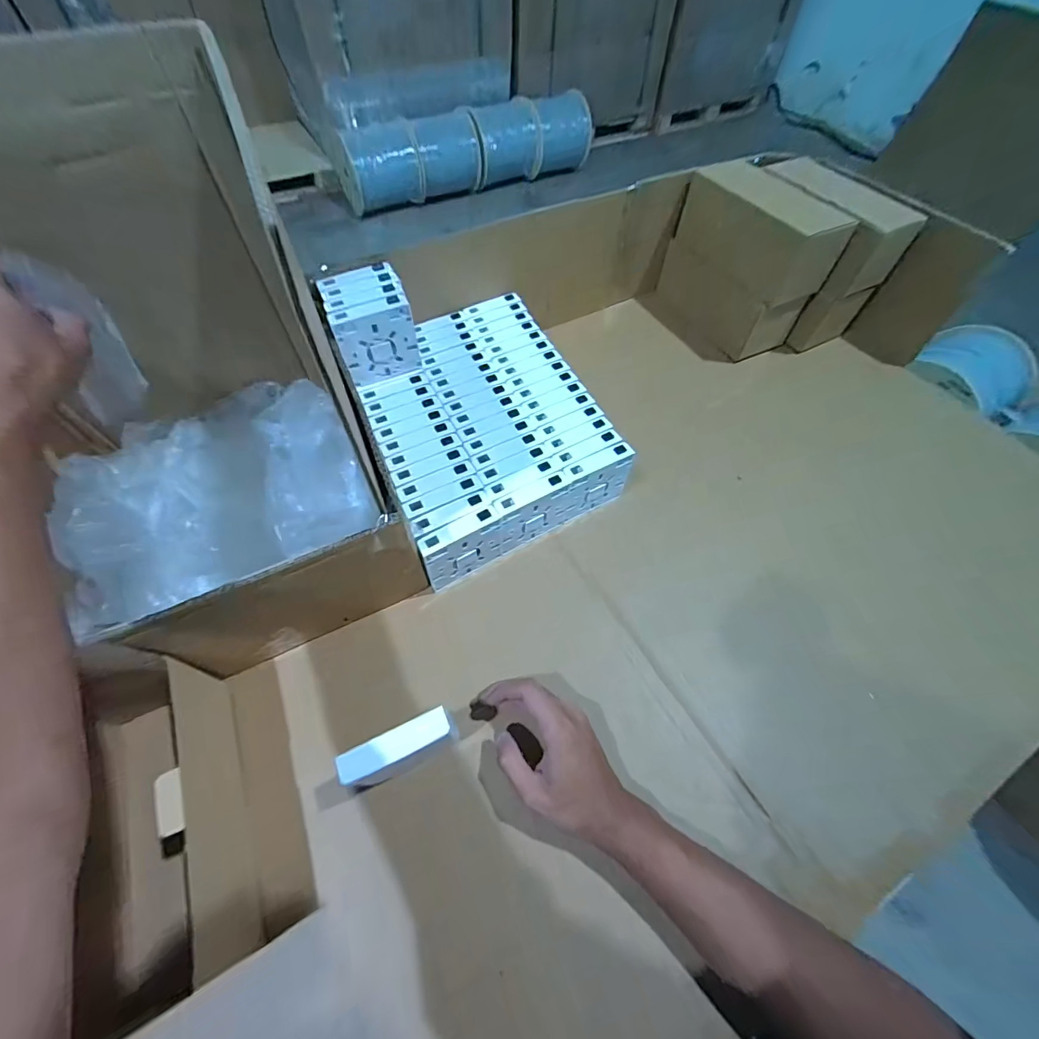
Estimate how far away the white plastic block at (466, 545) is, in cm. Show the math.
Edge pixels: (424, 566), (501, 527)
True size: about 9.3 cm
Size in pixels = sqrt((501 - 424)^2 + (566 - 527)^2) = 86 px
Focal length: about 450 px
Depth = focal length * true size / size in pixels = 450 * 9.3 / 86 = 48.7 cm
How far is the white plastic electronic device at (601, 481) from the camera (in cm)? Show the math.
Edge pixels: (568, 517), (635, 457)
True size: about 10.6 cm
Size in pixels = sqrt((635 - 568)^2 + (517 - 457)^2) = 90 px
Depth = focal length * true size / size in pixels = 450 * 10.6 / 90 = 53.0 cm
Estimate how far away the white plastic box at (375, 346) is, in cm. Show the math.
Edge pixels: (339, 353), (416, 332)
True size: about 9.2 cm
Size in pixels = sqrt((416 - 339)^2 + (353 - 332)^2) = 80 px
Depth = focal length * true size / size in pixels = 450 * 9.2 / 80 = 51.8 cm
